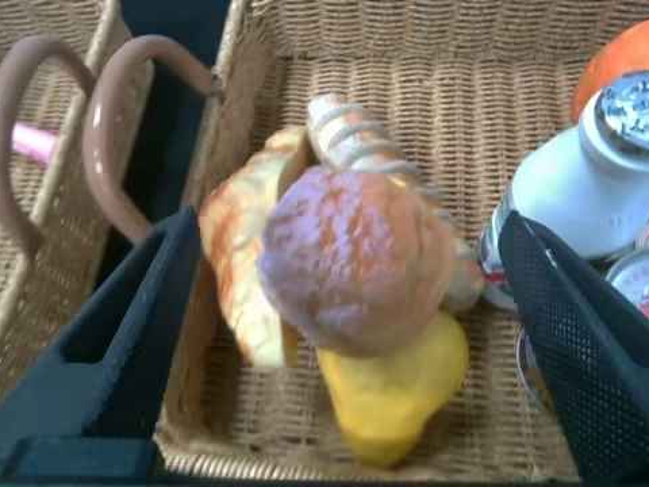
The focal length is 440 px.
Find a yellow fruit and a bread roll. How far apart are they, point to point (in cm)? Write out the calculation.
Yellow fruit: pixel (390, 390), depth ≈ 18.7 cm
Bread roll: pixel (242, 200), depth ≈ 20.5 cm
Gap in the image plane ≈ 10.5 cm
Depth gap = 20.5 - 18.7 = 1.8 cm
Total distance = √(gap in the image plane² + depth gap²) = √(10.5² + 1.8²) = 10.7 cm
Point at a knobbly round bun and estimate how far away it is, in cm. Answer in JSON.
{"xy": [356, 257], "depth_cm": 13.1}
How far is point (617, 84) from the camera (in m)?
0.133
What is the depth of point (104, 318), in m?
0.092
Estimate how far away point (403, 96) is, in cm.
32.1
